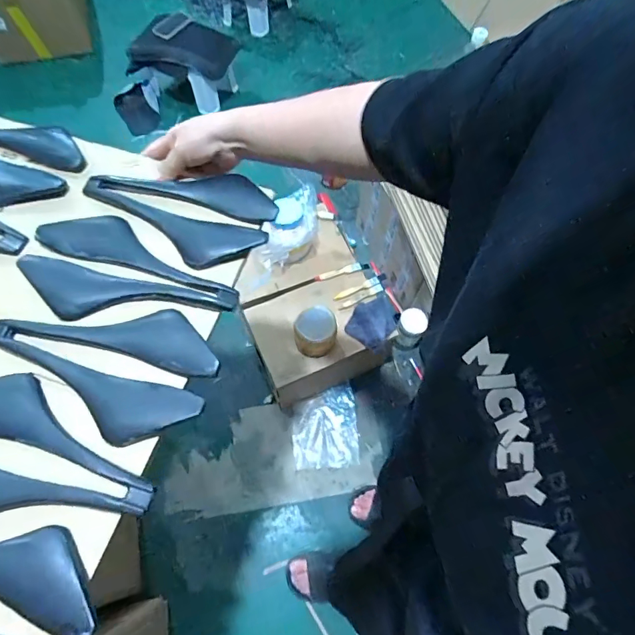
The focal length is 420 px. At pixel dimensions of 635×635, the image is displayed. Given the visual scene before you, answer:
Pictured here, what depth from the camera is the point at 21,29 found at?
1958 mm

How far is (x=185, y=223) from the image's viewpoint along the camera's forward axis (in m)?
0.485

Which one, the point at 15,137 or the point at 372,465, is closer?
the point at 15,137

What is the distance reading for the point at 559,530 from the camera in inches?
7.46

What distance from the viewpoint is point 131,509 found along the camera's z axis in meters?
0.350

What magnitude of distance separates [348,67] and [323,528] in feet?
6.810

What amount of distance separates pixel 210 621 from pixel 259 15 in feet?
7.916

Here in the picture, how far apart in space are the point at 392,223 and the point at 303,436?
2.254 feet

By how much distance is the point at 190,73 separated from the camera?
1.733m

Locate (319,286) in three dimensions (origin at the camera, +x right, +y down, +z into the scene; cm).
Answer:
(0.5, -8.6, 117.6)

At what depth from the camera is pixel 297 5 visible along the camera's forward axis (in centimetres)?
207.9

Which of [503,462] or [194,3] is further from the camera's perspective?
[194,3]

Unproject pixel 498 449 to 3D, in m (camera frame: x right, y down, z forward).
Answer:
(0.095, 0.069, 0.223)

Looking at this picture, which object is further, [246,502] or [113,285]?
[246,502]

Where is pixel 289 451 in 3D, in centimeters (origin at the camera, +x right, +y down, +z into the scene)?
(-8.1, 38.6, 121.8)

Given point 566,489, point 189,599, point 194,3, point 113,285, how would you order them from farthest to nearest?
1. point 194,3
2. point 189,599
3. point 113,285
4. point 566,489

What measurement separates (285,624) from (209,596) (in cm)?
19.8

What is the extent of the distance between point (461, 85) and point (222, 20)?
7.450ft

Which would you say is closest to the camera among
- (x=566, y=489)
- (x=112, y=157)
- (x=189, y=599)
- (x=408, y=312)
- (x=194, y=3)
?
(x=566, y=489)

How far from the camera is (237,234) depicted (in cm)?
47.5

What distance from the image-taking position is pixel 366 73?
217.8cm

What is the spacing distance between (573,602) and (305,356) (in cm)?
93.0

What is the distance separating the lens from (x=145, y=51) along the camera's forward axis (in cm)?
172.4
